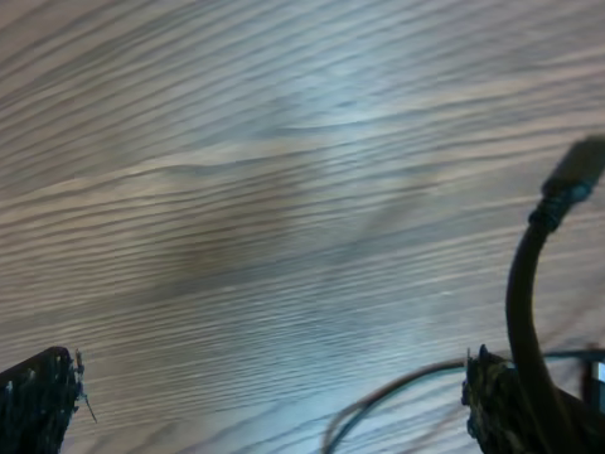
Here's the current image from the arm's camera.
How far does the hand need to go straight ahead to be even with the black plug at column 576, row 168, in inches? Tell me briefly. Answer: Estimated 5.9 inches.
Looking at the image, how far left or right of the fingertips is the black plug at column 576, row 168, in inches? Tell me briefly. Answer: 6.6 inches right or so.
